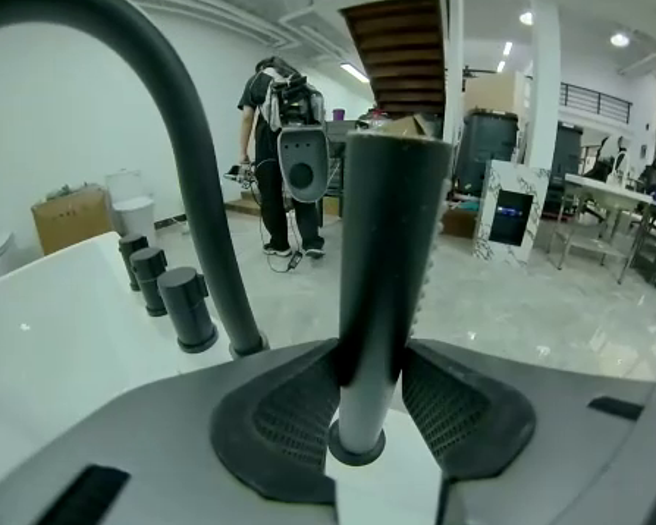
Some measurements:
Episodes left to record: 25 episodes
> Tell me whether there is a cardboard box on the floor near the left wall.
Yes, a brown cardboard box sits on the floor near the left wall.
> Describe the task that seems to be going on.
The gripper seems to be handling or reaching for a dark upright cylinder beside a white tub with black fixtures, though the exact goal isn't clear.
> How much larger is the depth of the spot at (203, 81) than that of the spot at (546, 279)?
0.90 meters
> Where along the depth axis is the spot @ (270, 163), counting from the camera?
1.37 meters
> Estimate the distance that separates the spot @ (270, 163) and the spot at (308, 112).
0.41 meters
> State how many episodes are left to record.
There are 25 episodes left to record.
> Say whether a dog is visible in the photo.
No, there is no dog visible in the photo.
> Tell me: the spot at (308, 112) or the spot at (518, 247), which is nearer the camera?
The spot at (308, 112)
